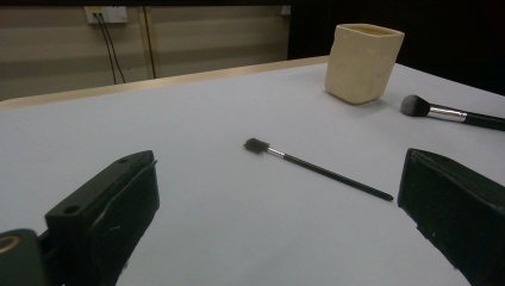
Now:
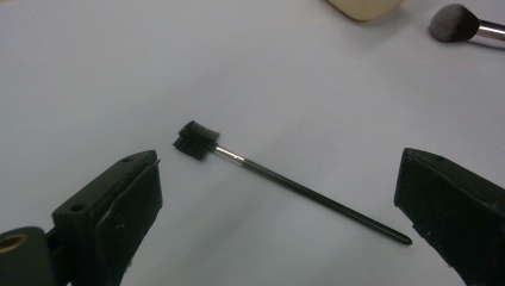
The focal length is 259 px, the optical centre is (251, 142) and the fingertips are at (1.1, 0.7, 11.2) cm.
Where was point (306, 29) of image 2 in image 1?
[320, 106]
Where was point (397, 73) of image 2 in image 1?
[379, 128]
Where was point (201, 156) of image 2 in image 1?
[259, 152]
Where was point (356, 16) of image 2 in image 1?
[350, 100]
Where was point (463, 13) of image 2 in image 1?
[417, 98]
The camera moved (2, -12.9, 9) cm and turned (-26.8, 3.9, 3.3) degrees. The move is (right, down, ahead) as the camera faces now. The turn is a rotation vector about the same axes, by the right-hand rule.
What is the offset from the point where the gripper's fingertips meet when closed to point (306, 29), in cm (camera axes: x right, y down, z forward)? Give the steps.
Same point in image 1: (320, 106)
Lens distortion: small
Without the rotation = (320, 106) rotated by (26.8, -3.9, -3.3) degrees = (307, -40)
Shift in y = -40 - 29 = -69 px
Pixels from centre = -40 - 142 = -182 px
Depth = (focal length · move down - pixels from centre · move ahead) / shift = (259 · (-12.9) - (-182) · 9) / (-69) = (-3341.1 - (-1638)) / (-69) = -1703.1 / (-69) = 24.7 cm
Right of the camera ≈ 5.3 cm
Down from the camera ≈ -10.9 cm
From the fingertips = (right, down, depth) - fingertips = (5.3, -10.9, 24.7) - (1.1, 0.7, 11.2) = (4.2, -11.6, 13.5) cm
Between the fingers? no
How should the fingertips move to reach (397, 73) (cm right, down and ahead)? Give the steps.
Same point in image 1: (379, 128)
Lens distortion: small
Without the rotation = (379, 128) rotated by (26.8, -3.9, -3.3) degrees = (370, -12)
Shift in y = -12 - 73 = -85 px
Pixels from centre = -12 - 142 = -154 px
Depth = (focal length · move down - pixels from centre · move ahead) / shift = (259 · (-12.9) - (-154) · 9) / (-85) = (-3341.1 - (-1386)) / (-85) = -1955.1 / (-85) = 23.0 cm
Right of the camera = (x - centre x) · depth / focal length = (397 - 251) · 23.0 / 259 = 13.0 cm
Down from the camera = (y - centre y) · depth / focal length = (73 - 142) · 23.0 / 259 = -6.1 cm
From the fingertips = (right, down, depth) - fingertips = (13.0, -6.1, 23.0) - (1.1, 0.7, 11.2) = (11.9, -6.8, 11.8) cm
Between the fingers? no
